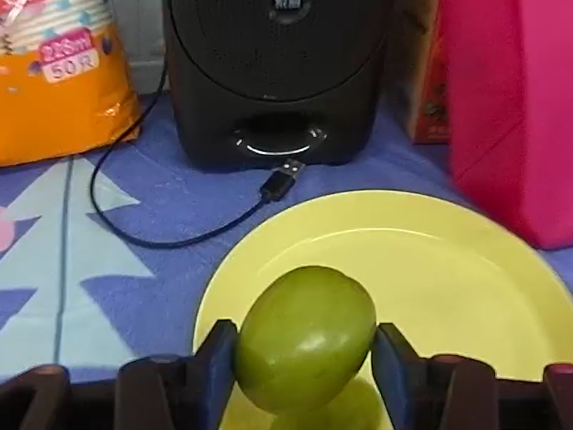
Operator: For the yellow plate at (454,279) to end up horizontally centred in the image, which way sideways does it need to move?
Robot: Left
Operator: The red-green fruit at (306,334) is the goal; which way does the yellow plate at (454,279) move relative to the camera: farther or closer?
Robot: Closer
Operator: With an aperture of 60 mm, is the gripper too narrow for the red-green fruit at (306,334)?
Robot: No
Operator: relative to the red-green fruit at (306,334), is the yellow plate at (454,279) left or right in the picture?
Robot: Right
